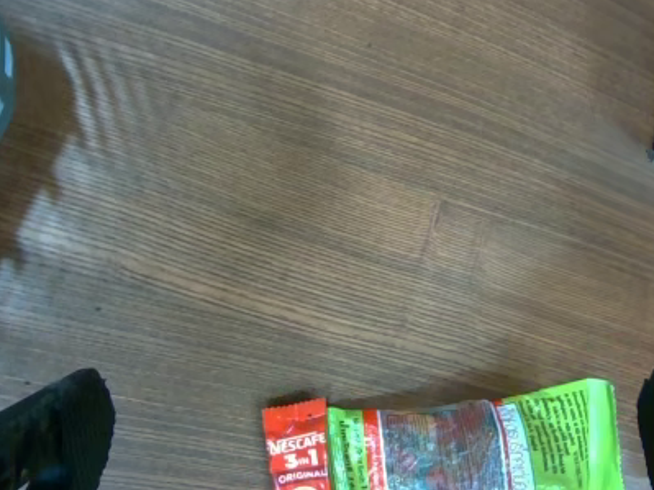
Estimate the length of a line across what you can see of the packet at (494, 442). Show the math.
Real size ≈ 16.4 cm
Endpoints: (328, 446), (617, 440)
Size in pixels = √((617 − 328)² + (446 − 440)²) = 289 px
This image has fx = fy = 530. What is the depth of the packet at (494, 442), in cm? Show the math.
Distance from the camera = focal length × real size / size in pixels = 530 × 16.4 / 289 = 30.1 cm
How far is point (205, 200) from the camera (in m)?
0.290
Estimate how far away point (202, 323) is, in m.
0.282
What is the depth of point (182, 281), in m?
0.282
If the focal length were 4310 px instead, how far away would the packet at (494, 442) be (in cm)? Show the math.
Distance from the camera = focal length × real size / size in pixels = 4310 × 16.4 / 289 = 244.6 cm
